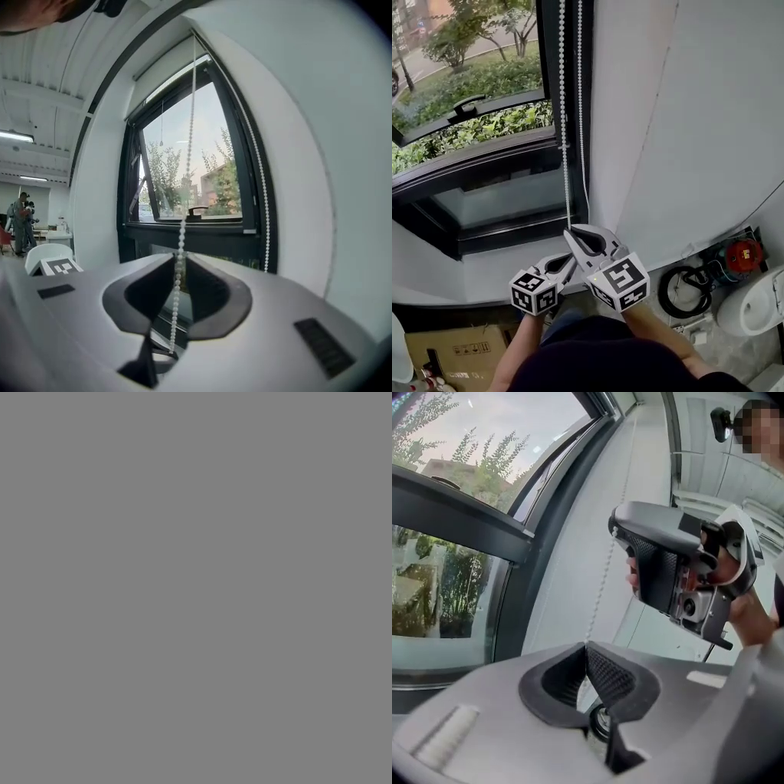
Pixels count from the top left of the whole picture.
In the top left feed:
Where along the depth axis is the surface at [255, 230], counting from the camera? Tell me briefly.

It's about 0.276m away.

Which of these two is further from the camera: the surface at [245, 163], the surface at [261, 146]? Tell me briefly.

I'd go with the surface at [245, 163].

Which would the camera see as farther away: the surface at [284, 172] or the surface at [145, 142]? Tell me briefly.

That would be the surface at [145, 142].

Can you tell how far the surface at [82, 259] is from the camera? Tell me briefly.

That's 0.394m.

Can you tell if the surface at [226, 178] is more than 0.2m away from the camera? Answer yes or no.

yes

Using depth, how far is the surface at [261, 146] from the surface at [226, 178]? Tell me briefly.

Straight line: 0.282m.

Find the real distance, not the image one, between the surface at [145, 142] and the surface at [255, 230]. Tell me briefly.

The distance is about 0.908m.

Estimate how far the surface at [82, 259] lies from the surface at [245, 163] in the physical scene. Tell me briefly.

Around 0.851m, point to point.

